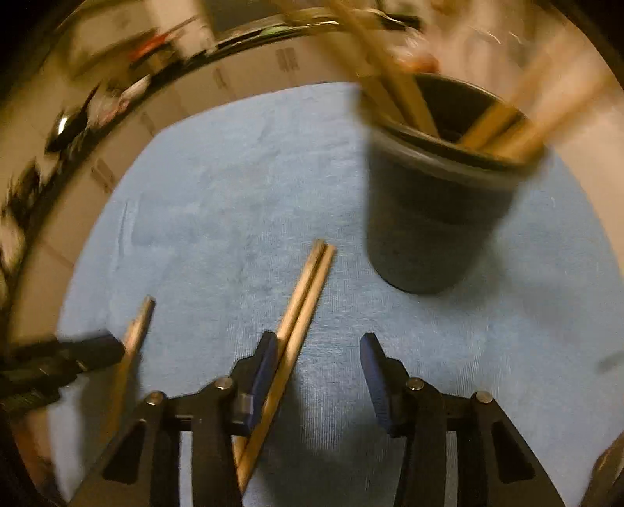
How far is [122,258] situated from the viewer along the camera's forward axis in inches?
7.54

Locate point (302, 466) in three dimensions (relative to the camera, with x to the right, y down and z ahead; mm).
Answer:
(-7, 102, 98)

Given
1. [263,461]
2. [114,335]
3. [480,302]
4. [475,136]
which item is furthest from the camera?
[114,335]

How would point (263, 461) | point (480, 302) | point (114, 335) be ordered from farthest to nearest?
1. point (114, 335)
2. point (480, 302)
3. point (263, 461)

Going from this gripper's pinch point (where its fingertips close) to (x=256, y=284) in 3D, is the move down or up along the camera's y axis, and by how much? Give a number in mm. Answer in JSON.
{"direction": "up", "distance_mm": 31}

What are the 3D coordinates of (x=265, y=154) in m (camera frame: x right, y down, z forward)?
(-0.051, -0.124, 0.219)

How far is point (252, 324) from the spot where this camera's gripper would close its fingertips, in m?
0.041

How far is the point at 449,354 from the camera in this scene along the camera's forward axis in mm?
113

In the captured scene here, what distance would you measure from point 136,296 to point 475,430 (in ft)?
0.776

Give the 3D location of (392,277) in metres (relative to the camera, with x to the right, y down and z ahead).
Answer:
(0.043, 0.001, 0.131)

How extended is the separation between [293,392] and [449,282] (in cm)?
10.4

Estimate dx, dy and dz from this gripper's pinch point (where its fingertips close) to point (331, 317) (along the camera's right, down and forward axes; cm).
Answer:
(0.8, -1.3, 0.6)

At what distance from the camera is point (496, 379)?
0.100m

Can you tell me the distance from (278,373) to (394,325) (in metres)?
0.069

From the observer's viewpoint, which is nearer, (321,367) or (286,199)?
(321,367)

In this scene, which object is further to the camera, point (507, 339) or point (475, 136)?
point (507, 339)

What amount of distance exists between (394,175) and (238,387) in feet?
0.295

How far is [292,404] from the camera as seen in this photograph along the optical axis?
4.54 inches

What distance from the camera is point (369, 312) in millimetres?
132

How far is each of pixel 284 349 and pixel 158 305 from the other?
0.363ft

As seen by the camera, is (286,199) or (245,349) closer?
(245,349)

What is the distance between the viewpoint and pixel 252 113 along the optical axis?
281mm

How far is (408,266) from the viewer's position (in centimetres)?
11.2

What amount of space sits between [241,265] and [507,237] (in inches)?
7.83

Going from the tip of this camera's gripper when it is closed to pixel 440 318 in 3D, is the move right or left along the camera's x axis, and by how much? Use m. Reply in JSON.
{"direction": "right", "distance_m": 0.070}

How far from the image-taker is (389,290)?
5.37 inches

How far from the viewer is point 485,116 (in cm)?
7.4
